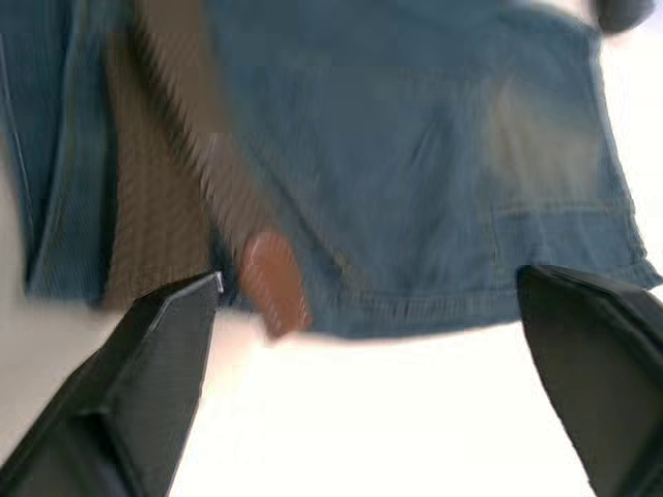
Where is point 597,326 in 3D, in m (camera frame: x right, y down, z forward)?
(0.046, 0.014, 0.070)

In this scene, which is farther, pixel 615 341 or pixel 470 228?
pixel 470 228

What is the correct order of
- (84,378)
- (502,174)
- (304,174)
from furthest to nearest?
(502,174) → (304,174) → (84,378)

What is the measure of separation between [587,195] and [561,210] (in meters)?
0.04

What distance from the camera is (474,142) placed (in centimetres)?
29.3

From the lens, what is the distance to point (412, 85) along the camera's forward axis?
27.7cm

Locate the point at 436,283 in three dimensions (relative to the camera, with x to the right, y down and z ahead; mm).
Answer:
(63, 23, 245)

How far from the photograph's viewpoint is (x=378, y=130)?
253mm

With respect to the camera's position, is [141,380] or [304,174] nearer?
[141,380]

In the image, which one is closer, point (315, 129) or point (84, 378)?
point (84, 378)

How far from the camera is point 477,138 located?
295 millimetres

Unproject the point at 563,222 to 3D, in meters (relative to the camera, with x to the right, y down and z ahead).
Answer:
(0.185, -0.018, 0.324)

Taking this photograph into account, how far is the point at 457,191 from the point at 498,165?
5.5 cm

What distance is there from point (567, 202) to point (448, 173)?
0.13 meters

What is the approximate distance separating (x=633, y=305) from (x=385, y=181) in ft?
0.61

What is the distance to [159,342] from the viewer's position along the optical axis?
0.223ft

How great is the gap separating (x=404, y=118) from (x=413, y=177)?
1.63 inches

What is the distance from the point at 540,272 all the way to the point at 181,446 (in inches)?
3.20

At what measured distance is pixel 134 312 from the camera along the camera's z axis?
0.07m

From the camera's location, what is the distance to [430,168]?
0.875 ft

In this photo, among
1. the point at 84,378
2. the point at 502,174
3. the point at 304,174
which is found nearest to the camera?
the point at 84,378

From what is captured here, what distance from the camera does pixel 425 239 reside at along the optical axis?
0.816ft

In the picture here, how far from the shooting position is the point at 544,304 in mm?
84
